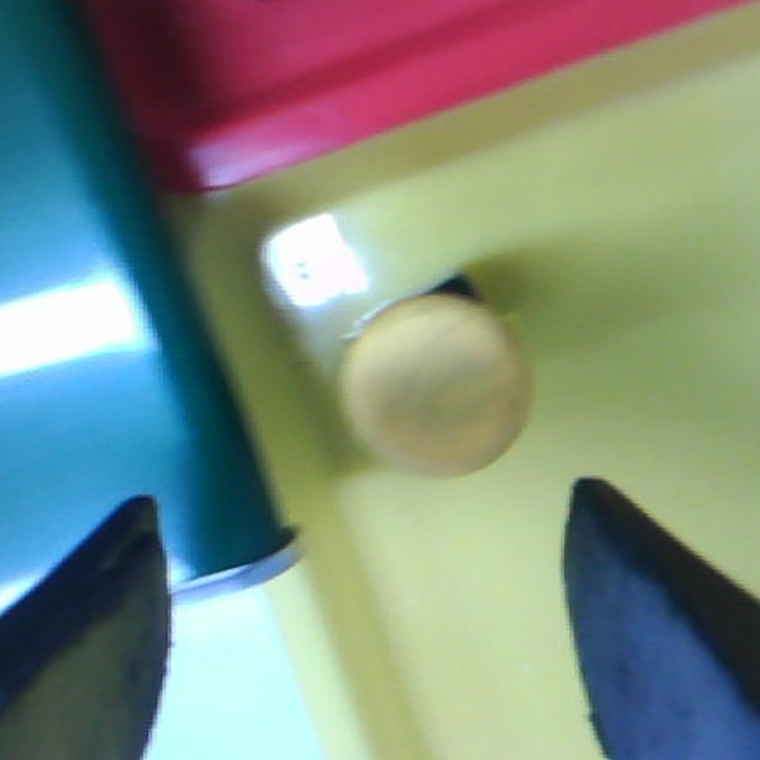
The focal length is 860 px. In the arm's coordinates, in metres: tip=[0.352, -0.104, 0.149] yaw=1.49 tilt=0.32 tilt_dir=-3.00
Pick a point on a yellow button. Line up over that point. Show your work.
Yellow button: pixel (434, 380)
Going straight down, the gripper lands at: (395, 465)
Error right in the picture ≈ 0.009 m
Error up in the picture ≈ 0.018 m
Picture right, in the arm's axes = (cos(yaw), sin(yaw)) = (cos(1.49), sin(1.49)) = (0.081, 0.997)
Picture up, in the arm's axes = (-sin(yaw), cos(yaw)) = (-0.997, 0.081)
Move = error right × picture right + error up × picture up = 0.009 × (0.081, 0.997) + 0.018 × (-0.997, 0.081) = (-0.017, 0.010) m
New position = tip + move = (0.352, -0.104) + (-0.017, 0.010) = (0.335, -0.094) m
Distance to move = √((-0.017)² + 0.010²) = 0.01972 m
Lined up to begin with (within 0.02 m)? 0.01972 < 0.02, so yes
